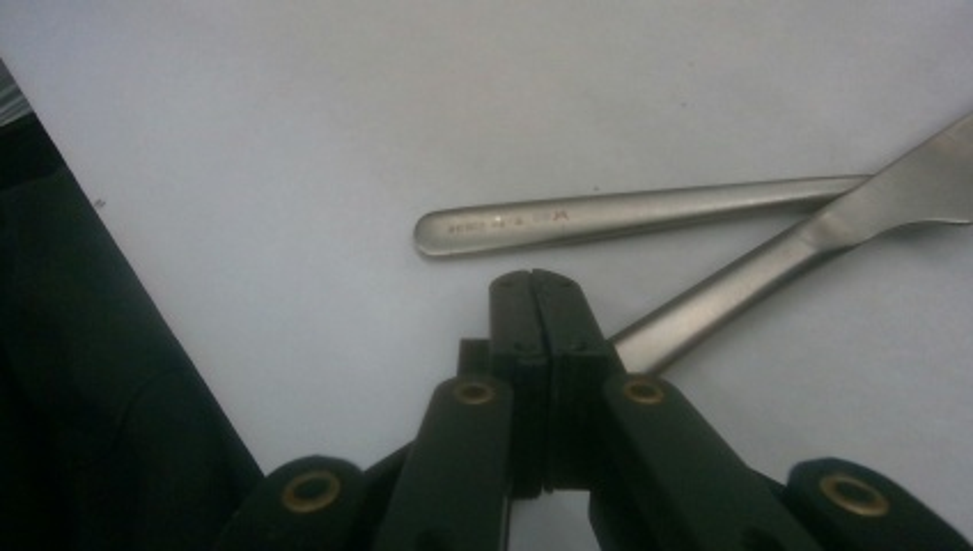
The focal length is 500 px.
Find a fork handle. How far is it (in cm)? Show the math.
Pixel: (643, 214)
Opposite edges: (413, 237), (853, 188)
Apparent span = √((853 - 413)² + (237 - 188)²) = 443 px
Actual span ≈ 10.9 cm
Depth = focal length × actual span / apparent span = 500 × 10.9 / 443 = 12.3 cm
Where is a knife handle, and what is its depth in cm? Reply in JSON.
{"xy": [746, 288], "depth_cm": 11.6}
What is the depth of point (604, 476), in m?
0.066
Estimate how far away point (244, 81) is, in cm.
15.3
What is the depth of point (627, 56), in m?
0.145
